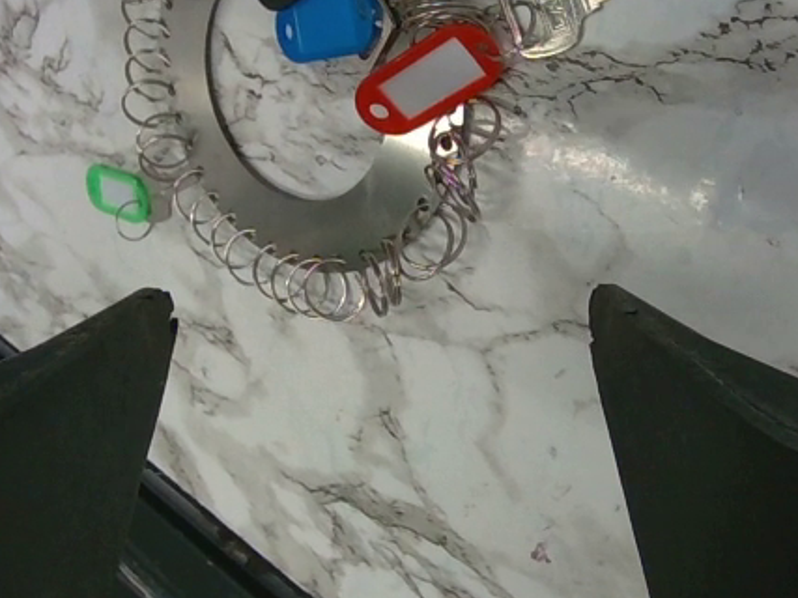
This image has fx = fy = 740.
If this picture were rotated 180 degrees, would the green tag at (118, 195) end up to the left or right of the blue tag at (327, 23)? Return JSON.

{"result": "right"}

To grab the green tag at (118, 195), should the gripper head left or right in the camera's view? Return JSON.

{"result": "left"}

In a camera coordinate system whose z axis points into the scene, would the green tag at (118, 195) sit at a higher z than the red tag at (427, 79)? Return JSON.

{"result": "yes"}

